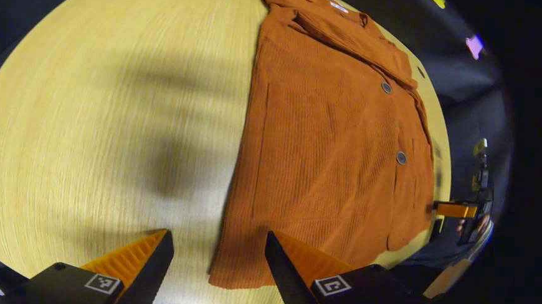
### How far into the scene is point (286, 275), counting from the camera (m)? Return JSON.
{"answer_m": 0.099}

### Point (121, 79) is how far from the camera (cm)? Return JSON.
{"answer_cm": 14.3}

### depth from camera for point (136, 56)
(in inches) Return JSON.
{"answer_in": 6.0}

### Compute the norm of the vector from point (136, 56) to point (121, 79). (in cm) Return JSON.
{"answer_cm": 3.6}

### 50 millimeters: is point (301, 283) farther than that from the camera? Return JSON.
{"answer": true}

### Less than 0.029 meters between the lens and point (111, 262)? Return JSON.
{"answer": false}

